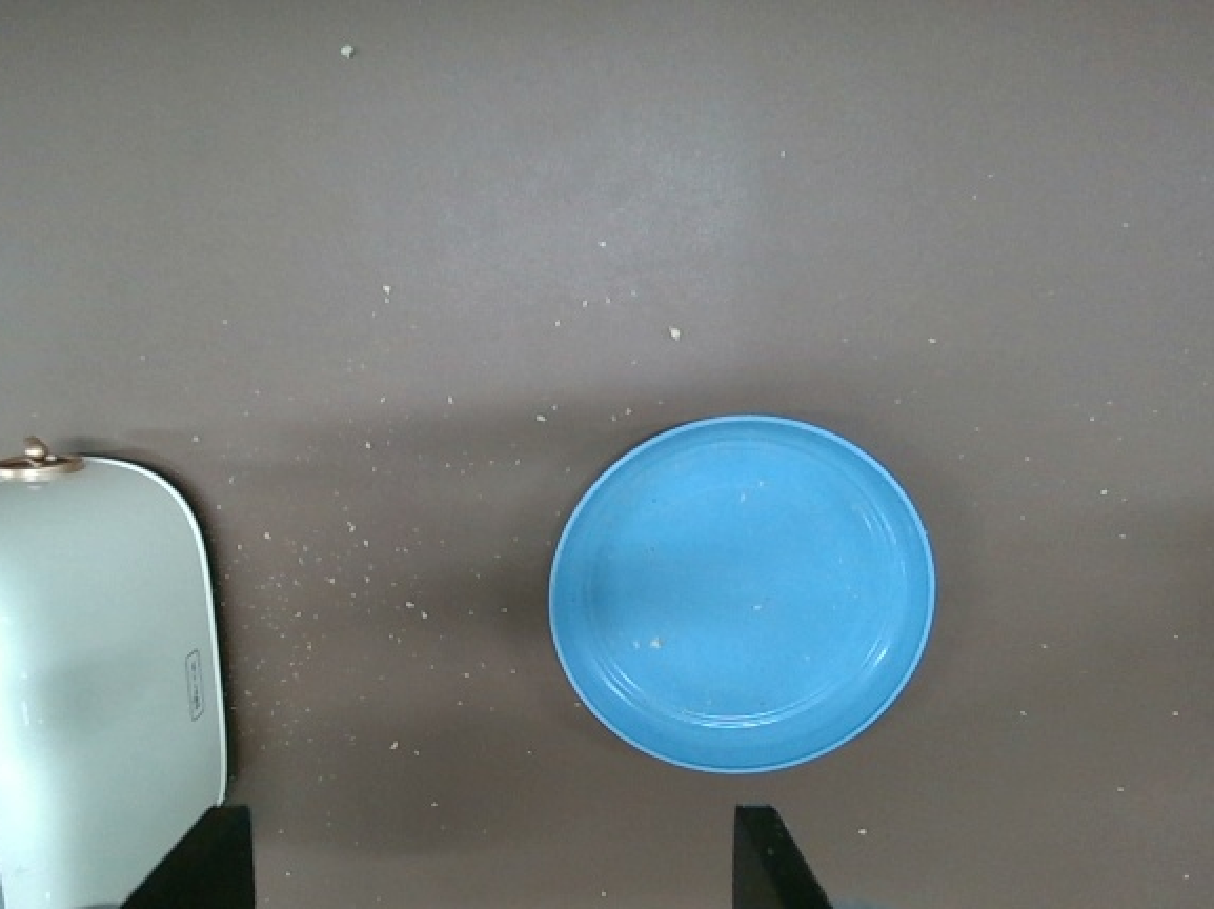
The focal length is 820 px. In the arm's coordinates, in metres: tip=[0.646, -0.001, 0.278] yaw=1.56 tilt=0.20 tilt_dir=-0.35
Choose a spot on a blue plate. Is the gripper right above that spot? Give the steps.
Blue plate: pixel (741, 592)
Spot straight below the gripper: (563, 484)
Error right in the picture ≈ 0.096 m
Error up in the picture ≈ -0.059 m
Picture right, in the arm's axes = (cos(yaw), sin(yaw)) = (cos(1.56), sin(1.56)) = (0.011, 1.000)
Picture up, in the arm's axes = (-sin(yaw), cos(yaw)) = (-1.000, 0.011)
Move = error right × picture right + error up × picture up = 0.096 × (0.011, 1.000) + (-0.059) × (-1.000, 0.011) = (0.060, 0.095) m
Target = tip + move = (0.646, -0.001) + (0.060, 0.095) = (0.706, 0.094) m
Length of the move = √(0.060² + 0.095²) = 0.112 m
Lined up (within 0.02 m)? 0.112 ≥ 0.02, so no
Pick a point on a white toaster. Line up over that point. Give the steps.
White toaster: pixel (47, 653)
Spot straight below the gripper: (563, 484)
Error right in the picture ≈ -0.198 m
Error up in the picture ≈ -0.031 m
Picture right, in the arm's axes = (cos(yaw), sin(yaw)) = (cos(1.56), sin(1.56)) = (0.011, 1.000)
Picture up, in the arm's axes = (-sin(yaw), cos(yaw)) = (-1.000, 0.011)
Move = error right × picture right + error up × picture up = -0.198 × (0.011, 1.000) + (-0.031) × (-1.000, 0.011) = (0.029, -0.198) m
Target = tip + move = (0.646, -0.001) + (0.029, -0.198) = (0.675, -0.199) m
Length of the move = √(0.029² + (-0.198)²) = 0.200 m
Lined up to begin with (within 0.02 m)? 0.200 ≥ 0.02, so no
